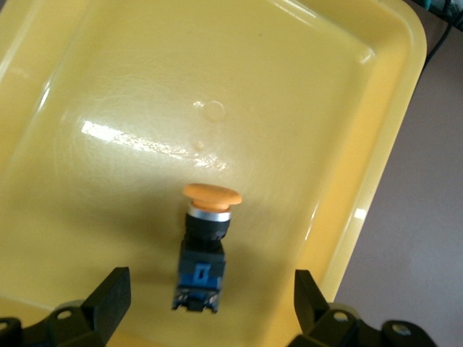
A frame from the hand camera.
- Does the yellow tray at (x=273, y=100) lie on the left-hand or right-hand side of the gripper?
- Right
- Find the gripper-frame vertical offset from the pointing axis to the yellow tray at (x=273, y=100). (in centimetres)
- Up by 11.1 cm
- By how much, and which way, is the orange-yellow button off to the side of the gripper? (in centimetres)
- Left by 0.4 cm
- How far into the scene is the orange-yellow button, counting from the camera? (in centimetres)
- Approx. 17.6 cm
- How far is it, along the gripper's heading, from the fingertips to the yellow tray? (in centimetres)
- Approx. 7.1 cm
